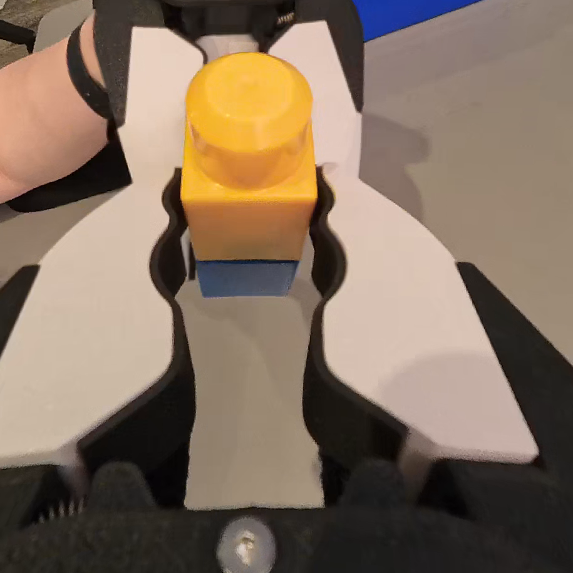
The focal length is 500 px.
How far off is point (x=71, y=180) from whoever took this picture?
That's 42.7 centimetres.
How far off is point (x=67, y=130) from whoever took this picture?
That's 35.3 centimetres.
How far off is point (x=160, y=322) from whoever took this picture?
That's 8.2 centimetres.
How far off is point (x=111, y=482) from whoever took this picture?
That's 6.3 centimetres.
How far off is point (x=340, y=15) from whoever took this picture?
That's 18.2 centimetres.
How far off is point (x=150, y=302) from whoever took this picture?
That's 8.5 centimetres.
